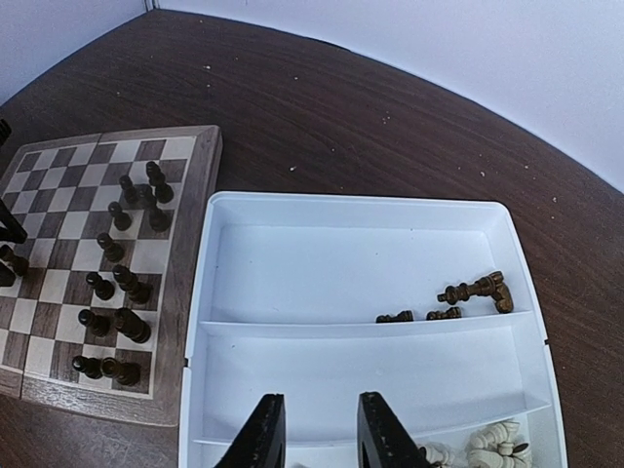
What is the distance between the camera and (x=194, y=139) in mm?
315

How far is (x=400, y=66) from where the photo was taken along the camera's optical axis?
0.502 metres

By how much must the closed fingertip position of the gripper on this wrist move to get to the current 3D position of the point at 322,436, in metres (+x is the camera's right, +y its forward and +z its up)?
(0.002, 0.108, -0.088)

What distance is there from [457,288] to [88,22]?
2.822 feet

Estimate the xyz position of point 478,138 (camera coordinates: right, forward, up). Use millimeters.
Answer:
(219, 400, 125)

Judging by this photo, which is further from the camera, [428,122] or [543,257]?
[428,122]

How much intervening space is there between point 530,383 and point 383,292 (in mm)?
152

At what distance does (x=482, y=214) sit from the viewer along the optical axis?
0.286 m

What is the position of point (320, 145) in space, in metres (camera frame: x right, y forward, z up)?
(0.004, 0.359, 0.095)

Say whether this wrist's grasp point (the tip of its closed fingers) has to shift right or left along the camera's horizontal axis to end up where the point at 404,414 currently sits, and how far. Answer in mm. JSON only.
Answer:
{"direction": "right", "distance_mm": 63}

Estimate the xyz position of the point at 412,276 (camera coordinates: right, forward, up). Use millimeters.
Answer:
(83, 275, -39)

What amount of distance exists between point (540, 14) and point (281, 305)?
50.1 cm

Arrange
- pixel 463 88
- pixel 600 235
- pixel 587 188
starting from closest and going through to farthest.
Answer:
1. pixel 600 235
2. pixel 587 188
3. pixel 463 88

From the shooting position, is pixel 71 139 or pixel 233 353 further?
pixel 71 139

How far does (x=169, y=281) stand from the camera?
0.763 feet

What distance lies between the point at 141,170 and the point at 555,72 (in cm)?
56.1

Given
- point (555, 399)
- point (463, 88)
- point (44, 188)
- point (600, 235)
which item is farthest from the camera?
point (463, 88)

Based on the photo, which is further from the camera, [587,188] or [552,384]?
[587,188]

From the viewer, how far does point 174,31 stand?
52.3cm

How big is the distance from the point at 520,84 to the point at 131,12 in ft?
2.830

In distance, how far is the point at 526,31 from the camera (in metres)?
0.350

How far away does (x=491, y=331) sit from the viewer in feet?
0.821

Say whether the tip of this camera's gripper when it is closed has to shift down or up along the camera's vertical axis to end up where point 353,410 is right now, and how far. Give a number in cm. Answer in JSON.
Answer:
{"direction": "down", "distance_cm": 7.4}

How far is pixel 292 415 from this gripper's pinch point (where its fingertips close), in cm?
13.8

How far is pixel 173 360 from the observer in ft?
0.660

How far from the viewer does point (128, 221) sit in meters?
0.252

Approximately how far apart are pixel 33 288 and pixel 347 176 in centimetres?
32.2
